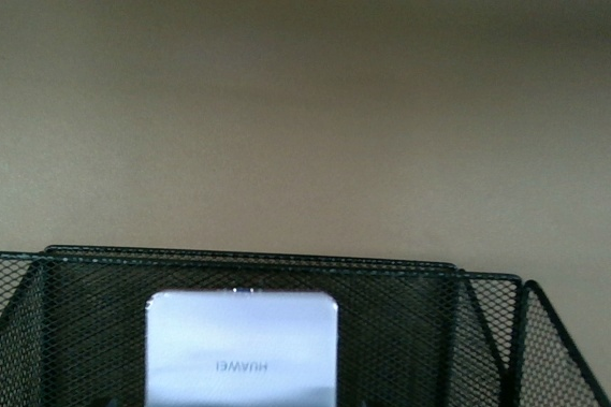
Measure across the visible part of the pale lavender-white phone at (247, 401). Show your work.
Real size ≈ 7.1 cm
Opposite edges: (145, 401), (336, 401)
Size in the image = 336 − 145 = 191 px
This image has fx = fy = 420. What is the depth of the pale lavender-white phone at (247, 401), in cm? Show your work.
Distance = focal length × real size / size in the image = 420 × 7.1 / 191 = 15.6 cm
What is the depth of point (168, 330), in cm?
15.2
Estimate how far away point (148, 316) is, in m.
0.152
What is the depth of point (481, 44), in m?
0.245
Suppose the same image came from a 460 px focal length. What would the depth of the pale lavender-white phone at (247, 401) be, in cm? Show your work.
Distance = focal length × real size / size in the image = 460 × 7.1 / 191 = 17.1 cm
